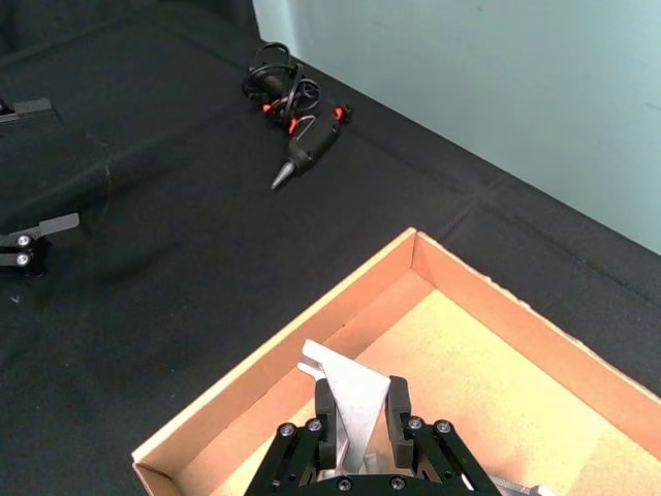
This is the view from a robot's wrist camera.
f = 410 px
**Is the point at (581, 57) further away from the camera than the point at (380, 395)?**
Yes

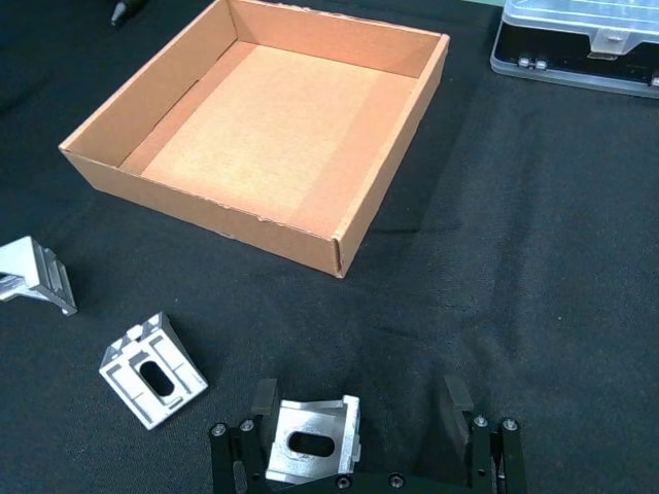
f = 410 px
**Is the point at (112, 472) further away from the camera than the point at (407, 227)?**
No

